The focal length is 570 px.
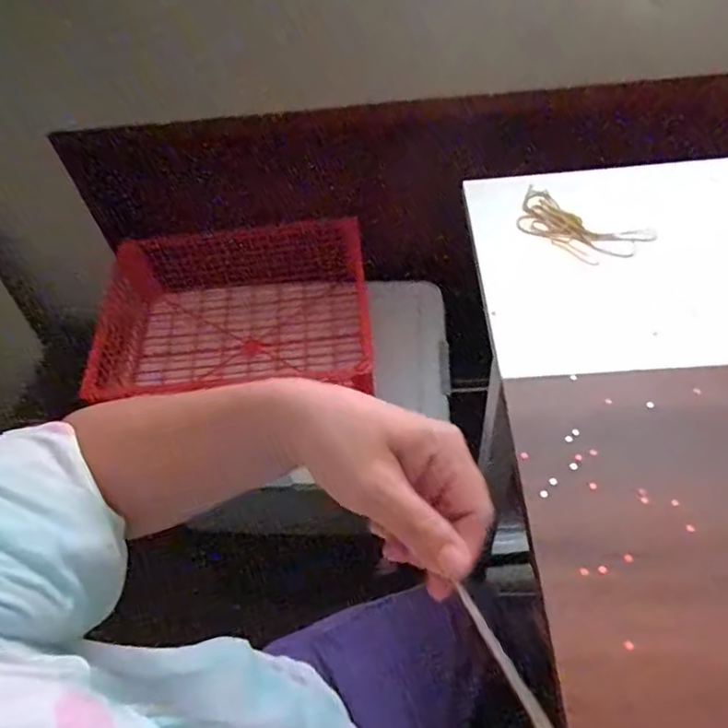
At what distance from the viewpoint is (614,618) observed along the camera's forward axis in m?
0.376

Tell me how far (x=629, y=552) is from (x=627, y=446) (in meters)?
0.086

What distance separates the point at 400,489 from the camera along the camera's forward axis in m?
0.262

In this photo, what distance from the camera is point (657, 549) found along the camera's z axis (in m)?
0.402

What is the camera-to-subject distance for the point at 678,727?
1.119ft

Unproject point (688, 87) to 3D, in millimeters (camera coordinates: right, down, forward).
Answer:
(540, -460, 952)

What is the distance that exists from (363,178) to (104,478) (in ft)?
2.186

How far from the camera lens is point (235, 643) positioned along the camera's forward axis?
54.3cm

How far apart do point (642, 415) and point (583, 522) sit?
0.111m

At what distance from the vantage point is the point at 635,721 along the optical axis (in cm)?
34.3

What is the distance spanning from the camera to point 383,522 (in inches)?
10.29

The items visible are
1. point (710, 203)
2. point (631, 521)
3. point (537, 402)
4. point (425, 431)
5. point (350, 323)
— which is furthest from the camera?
point (350, 323)

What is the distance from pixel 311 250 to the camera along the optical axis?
3.467ft

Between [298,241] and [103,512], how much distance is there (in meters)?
0.765

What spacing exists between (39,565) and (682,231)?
2.065 ft

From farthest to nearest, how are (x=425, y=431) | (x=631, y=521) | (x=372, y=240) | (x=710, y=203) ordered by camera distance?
(x=372, y=240)
(x=710, y=203)
(x=631, y=521)
(x=425, y=431)

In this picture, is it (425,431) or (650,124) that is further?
(650,124)

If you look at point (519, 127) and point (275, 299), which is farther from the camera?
point (275, 299)

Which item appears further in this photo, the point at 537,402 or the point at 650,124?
the point at 650,124

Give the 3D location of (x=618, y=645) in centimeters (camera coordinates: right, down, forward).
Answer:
(16.3, 18.1, 36.7)

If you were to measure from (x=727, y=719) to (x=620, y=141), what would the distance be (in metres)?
0.930

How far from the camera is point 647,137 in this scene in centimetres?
100.4

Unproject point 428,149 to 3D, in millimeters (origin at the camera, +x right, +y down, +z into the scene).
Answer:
(103, -344, 920)
